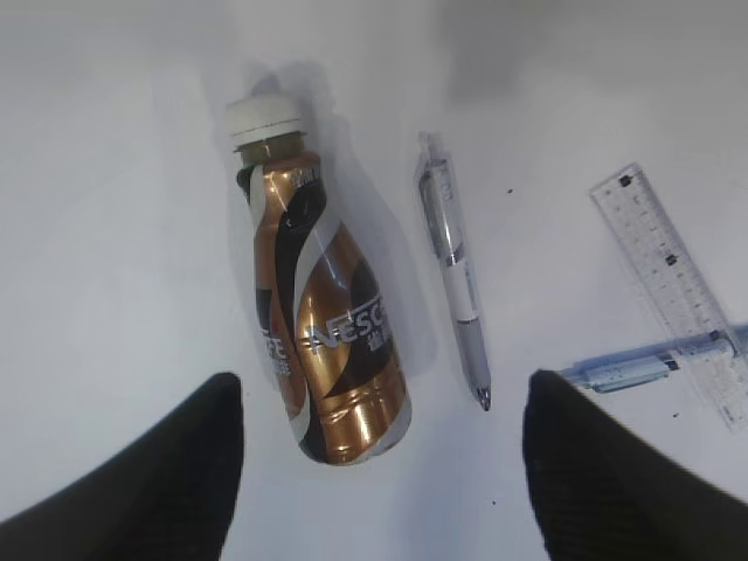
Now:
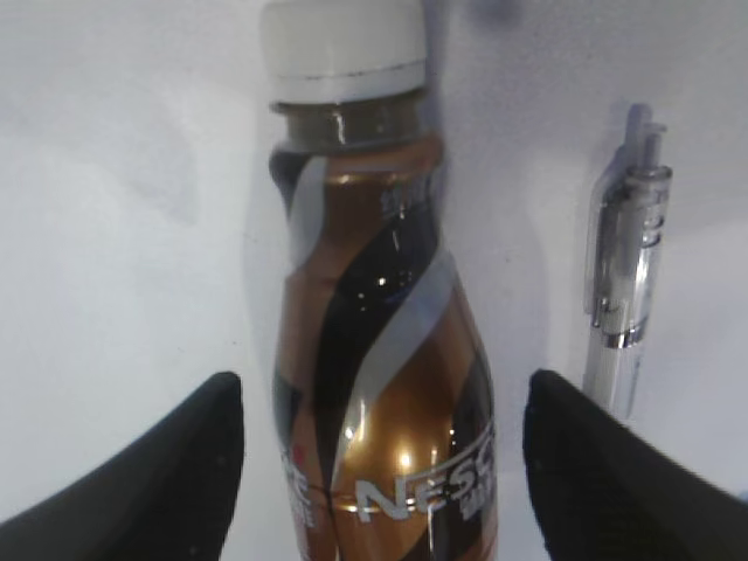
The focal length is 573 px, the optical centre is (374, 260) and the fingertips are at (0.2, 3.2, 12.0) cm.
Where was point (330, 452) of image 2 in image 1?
[290, 317]
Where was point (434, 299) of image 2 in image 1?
[329, 228]
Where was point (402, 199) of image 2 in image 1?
[302, 178]
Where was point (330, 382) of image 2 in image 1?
[283, 277]
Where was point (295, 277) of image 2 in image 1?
[258, 232]
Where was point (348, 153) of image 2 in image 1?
[273, 161]
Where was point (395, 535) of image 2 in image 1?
[333, 358]
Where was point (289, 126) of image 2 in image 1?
[243, 157]
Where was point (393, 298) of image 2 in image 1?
[307, 226]
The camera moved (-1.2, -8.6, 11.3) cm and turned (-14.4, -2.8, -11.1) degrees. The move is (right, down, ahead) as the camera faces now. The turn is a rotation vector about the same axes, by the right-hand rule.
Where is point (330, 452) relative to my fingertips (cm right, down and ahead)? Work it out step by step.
Match in image 1: (290, 317)
Lens distortion: small
With the camera's turn undone = (290, 317) rotated by (14.4, 2.8, 11.1) degrees = (322, 158)
Disparity in y = 158 - 452 = -294 px
Pixels from centre = 158 - 260 = -102 px
Depth = (focal length * move down - pixels from centre * move ahead) / disparity = (573 * (-8.6) - (-102) * 11.3) / (-294) = (-4927.8 - (-1152.6)) / (-294) = -3775.2 / (-294) = 12.8 cm
Right of the camera = (x - centre x) * depth / focal length = (330 - 374) * 12.8 / 573 = -1.0 cm
Down from the camera = (y - centre y) * depth / focal length = (452 - 260) * 12.8 / 573 = 4.3 cm
From the fingertips = (right, down, depth) - fingertips = (-1.0, 4.3, 12.8) - (0.2, 3.2, 12.0) = (-1.2, 1.1, 0.8) cm
Is that point where the fingertips would close? maybe
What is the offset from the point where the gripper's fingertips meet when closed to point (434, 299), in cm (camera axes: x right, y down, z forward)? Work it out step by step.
Match in image 1: (329, 228)
Lens distortion: small
With the camera's turn undone = (329, 228) rotated by (14.4, 2.8, 11.1) degrees = (377, 74)
Disparity in y = 74 - 299 = -225 px
Pixels from centre = 74 - 260 = -186 px
Depth = (focal length * move down - pixels from centre * move ahead) / disparity = (573 * (-8.6) - (-186) * 11.3) / (-225) = (-4927.8 - (-2101.8)) / (-225) = -2826 / (-225) = 12.6 cm
Right of the camera = (x - centre x) * depth / focal length = (434 - 374) * 12.6 / 573 = 1.3 cm
Down from the camera = (y - centre y) * depth / focal length = (299 - 260) * 12.6 / 573 = 0.9 cm
From the fingertips = (right, down, depth) - fingertips = (1.3, 0.9, 12.6) - (0.2, 3.2, 12.0) = (1.1, -2.3, 0.6) cm
Is that point where the fingertips would close? no
